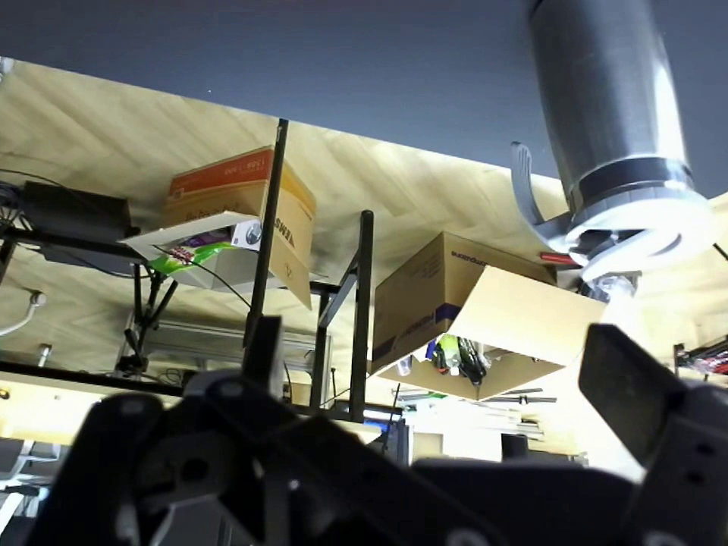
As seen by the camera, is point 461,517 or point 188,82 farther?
point 188,82

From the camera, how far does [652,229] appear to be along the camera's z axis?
0.368 m

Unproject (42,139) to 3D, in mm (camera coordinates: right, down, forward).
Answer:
(-1043, -434, 1747)

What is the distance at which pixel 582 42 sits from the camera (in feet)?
1.408

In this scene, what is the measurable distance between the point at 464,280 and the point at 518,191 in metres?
1.587

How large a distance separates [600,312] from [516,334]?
30.2 centimetres

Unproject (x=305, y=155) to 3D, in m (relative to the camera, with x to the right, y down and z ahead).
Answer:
(-0.189, -0.375, 1.764)

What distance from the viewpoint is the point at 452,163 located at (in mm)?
1782

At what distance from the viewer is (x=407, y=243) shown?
220.3cm

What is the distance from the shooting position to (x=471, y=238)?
2.154m

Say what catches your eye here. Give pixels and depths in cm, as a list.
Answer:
- open cardboard box (411,303): 217.5 cm

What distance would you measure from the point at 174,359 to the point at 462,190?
222.2 cm

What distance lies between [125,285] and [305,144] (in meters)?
1.417

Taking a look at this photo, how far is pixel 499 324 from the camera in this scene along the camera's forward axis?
6.352ft

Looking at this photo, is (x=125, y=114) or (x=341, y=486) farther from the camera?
(x=125, y=114)

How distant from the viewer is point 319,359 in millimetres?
2448

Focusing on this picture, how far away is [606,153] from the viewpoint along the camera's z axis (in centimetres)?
38.5

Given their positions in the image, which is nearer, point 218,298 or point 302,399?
point 218,298
